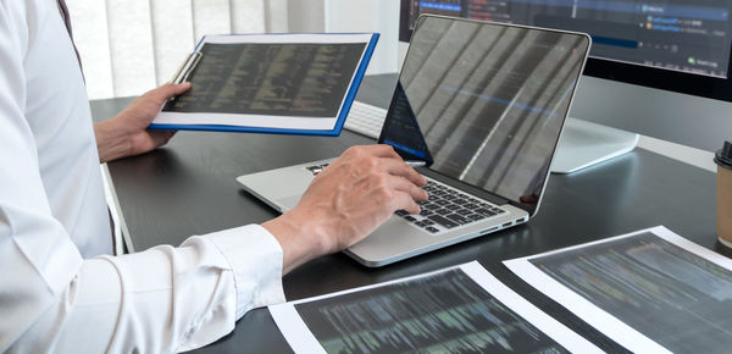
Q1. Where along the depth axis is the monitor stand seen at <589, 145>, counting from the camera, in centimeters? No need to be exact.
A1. 132 centimeters from the camera.

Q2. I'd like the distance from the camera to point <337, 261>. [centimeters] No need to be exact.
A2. I'd say 100 centimeters.

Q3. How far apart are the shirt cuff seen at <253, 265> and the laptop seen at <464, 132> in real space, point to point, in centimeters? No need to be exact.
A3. That's roughly 35 centimeters.

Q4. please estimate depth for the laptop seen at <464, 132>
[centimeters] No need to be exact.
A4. 116 centimeters from the camera.

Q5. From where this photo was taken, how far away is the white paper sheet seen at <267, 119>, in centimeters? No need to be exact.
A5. About 126 centimeters from the camera.

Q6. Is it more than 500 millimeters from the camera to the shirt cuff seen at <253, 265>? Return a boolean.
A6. true

